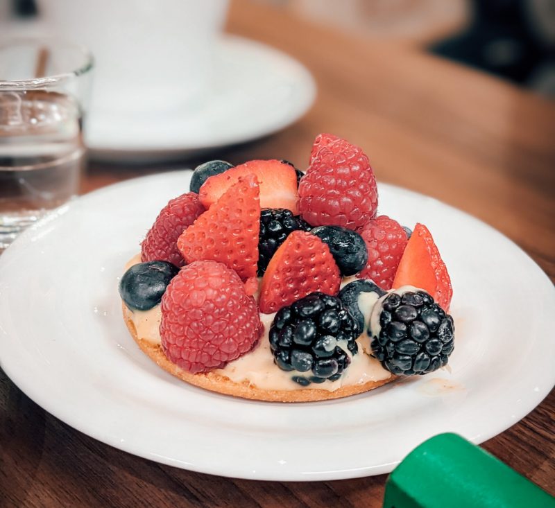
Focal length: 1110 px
Could you estimate how far the blueberry seen at (x=146, y=284) is from the camera?

About 27.7 centimetres from the camera.

What would you say the width of the raspberry seen at (x=207, y=318) is?

2.4 centimetres

Quick one: is the dessert on plate seen at (x=288, y=283) under 6 centimetres wide? Answer yes or no.

No.

How far apart are the raspberry seen at (x=207, y=318) and the dessert on plate seen at (x=288, y=283) in real space, point to point?

I get 2.3 centimetres.

Quick check: width of the blackberry seen at (x=313, y=338)?

2.1 centimetres wide.

